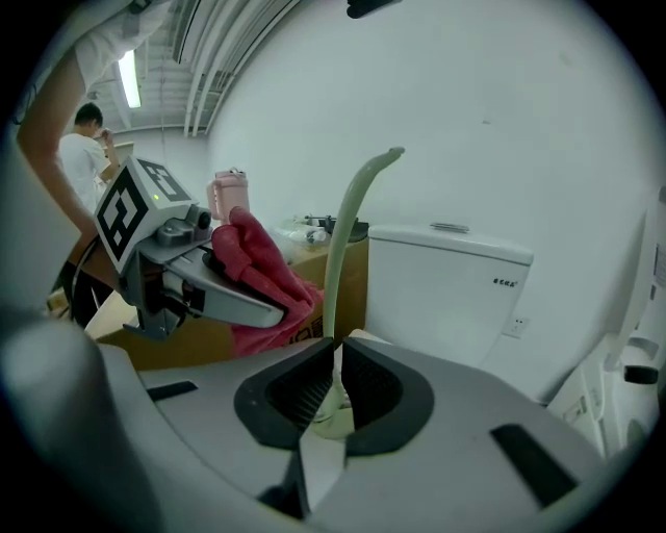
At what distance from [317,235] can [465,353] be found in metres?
0.565

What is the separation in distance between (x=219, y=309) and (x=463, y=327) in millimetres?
438

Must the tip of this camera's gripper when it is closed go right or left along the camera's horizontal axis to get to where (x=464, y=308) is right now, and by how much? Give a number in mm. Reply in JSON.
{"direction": "right", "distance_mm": 289}

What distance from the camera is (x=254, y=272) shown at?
0.113m

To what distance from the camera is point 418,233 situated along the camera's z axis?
310 millimetres

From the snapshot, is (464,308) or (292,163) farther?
(292,163)

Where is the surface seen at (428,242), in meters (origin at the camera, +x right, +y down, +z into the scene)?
(0.195, -0.043, 0.299)

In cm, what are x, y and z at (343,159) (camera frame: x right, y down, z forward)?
(3.8, -45.6, 62.2)

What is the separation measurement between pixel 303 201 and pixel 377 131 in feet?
1.718

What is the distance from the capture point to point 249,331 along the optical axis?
4.93 inches

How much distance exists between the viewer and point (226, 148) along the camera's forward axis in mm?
1521

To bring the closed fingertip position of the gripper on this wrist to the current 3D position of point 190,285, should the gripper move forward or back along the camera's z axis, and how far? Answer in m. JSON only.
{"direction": "back", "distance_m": 0.026}

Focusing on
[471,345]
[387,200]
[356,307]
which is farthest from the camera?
[356,307]

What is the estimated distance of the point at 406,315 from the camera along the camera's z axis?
1.260 feet

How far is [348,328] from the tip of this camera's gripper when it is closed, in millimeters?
603

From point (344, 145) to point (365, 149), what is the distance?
0.113m

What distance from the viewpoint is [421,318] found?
35.4cm

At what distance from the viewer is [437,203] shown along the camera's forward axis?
444mm

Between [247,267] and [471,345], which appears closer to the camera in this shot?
[247,267]

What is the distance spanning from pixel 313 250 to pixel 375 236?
0.666 ft

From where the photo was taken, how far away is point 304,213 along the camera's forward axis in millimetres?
873

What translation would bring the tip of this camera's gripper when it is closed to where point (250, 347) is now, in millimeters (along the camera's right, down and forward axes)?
(-77, 31, 26)

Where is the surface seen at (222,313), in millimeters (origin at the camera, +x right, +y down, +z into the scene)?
(-78, 35, 91)

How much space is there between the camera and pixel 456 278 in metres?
0.278

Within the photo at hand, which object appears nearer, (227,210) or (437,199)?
(227,210)

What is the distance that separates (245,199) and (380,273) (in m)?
0.451

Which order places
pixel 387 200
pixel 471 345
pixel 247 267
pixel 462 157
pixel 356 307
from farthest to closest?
1. pixel 356 307
2. pixel 387 200
3. pixel 462 157
4. pixel 471 345
5. pixel 247 267
